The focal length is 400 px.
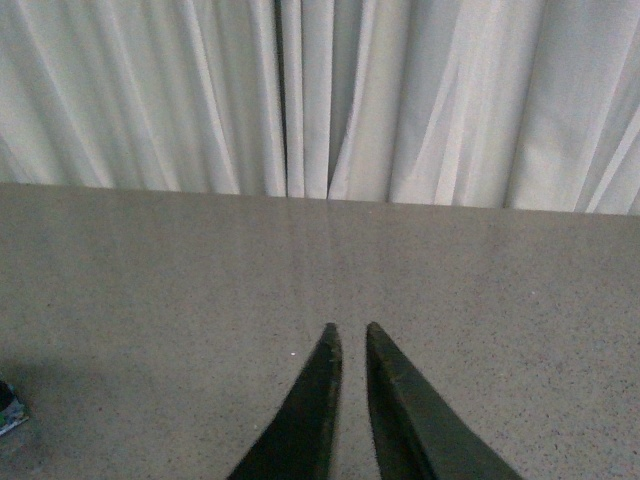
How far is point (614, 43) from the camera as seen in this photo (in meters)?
0.451

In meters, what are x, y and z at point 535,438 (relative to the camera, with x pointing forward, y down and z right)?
(0.305, 0.150, 0.166)

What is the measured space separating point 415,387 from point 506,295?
424mm

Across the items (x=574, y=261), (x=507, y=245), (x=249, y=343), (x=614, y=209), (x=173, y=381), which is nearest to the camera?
(x=173, y=381)

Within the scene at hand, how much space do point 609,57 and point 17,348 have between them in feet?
2.392

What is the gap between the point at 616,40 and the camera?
0.450m

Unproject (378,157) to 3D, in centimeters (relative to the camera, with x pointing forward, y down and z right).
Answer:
(63.8, -14.0, 9.3)

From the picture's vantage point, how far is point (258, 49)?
1.821 feet

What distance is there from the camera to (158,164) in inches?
28.08

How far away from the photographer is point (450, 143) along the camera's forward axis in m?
0.570

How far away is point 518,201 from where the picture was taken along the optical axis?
611 mm

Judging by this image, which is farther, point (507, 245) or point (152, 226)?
point (152, 226)

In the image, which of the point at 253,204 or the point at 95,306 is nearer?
the point at 95,306

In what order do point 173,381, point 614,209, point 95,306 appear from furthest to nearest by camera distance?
point 614,209
point 95,306
point 173,381

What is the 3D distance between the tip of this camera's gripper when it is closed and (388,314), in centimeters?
34.1

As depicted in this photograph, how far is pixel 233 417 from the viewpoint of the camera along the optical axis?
331mm

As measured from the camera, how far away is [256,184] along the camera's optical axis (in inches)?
28.00

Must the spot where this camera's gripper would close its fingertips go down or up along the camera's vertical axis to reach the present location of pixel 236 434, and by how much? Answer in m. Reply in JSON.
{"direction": "down", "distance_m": 0.130}

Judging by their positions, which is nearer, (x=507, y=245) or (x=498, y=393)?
(x=498, y=393)

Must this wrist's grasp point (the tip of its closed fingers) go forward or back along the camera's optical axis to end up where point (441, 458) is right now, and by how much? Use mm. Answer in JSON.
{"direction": "back", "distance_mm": 42}

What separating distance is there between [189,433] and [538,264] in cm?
43.8

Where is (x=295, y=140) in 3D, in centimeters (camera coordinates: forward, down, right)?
(62.2, -16.3, -3.9)

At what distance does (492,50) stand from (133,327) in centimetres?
55.0

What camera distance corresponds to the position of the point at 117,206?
0.690 m

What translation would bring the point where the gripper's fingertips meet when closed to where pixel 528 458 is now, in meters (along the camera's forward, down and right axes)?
(0.192, 0.136, 0.146)

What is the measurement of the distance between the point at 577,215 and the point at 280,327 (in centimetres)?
48.7

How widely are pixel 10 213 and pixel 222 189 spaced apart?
36.0cm
